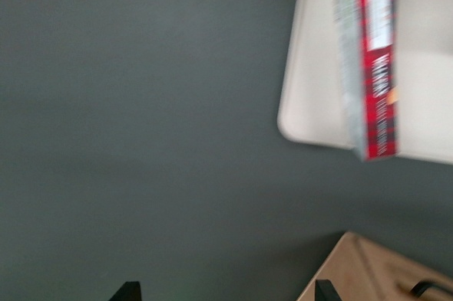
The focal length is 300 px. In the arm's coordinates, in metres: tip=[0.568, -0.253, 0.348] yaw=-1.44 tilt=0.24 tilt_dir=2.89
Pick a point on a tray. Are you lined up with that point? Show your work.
Tray: pixel (307, 114)
Going straight down, the gripper lands at: (258, 138)
Offset right in the picture ≈ 0.076 m
Offset up in the picture ≈ 0.038 m
Picture right, in the arm's axes = (cos(yaw), sin(yaw)) = (cos(-1.44), sin(-1.44)) = (0.130, -0.991)
Picture up, in the arm's axes = (-sin(yaw), cos(yaw)) = (0.991, 0.130)
Move = offset right × picture right + offset up × picture up = 0.076 × (0.130, -0.991) + 0.038 × (0.991, 0.130) = (0.048, -0.070) m
Target = tip + move = (0.568, -0.253) + (0.048, -0.070) = (0.616, -0.323) m
Length of the move = √(0.048² + (-0.070)²) = 0.085 m
Lined up (within 0.02 m)? 0.085 ≥ 0.02, so no
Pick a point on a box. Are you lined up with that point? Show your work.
Box: pixel (378, 76)
Going straight down, the gripper lands at: (258, 138)
Offset right in the picture ≈ 0.142 m
Offset up in the picture ≈ 0.097 m
Picture right, in the arm's axes = (cos(yaw), sin(yaw)) = (cos(-1.44), sin(-1.44)) = (0.130, -0.991)
Picture up, in the arm's axes = (-sin(yaw), cos(yaw)) = (0.991, 0.130)
Move = offset right × picture right + offset up × picture up = 0.142 × (0.130, -0.991) + 0.097 × (0.991, 0.130) = (0.115, -0.128) m
Target = tip + move = (0.568, -0.253) + (0.115, -0.128) = (0.683, -0.381) m
Length of the move = √(0.115² + (-0.128)²) = 0.172 m
Lined up (within 0.02 m)? 0.172 ≥ 0.02, so no
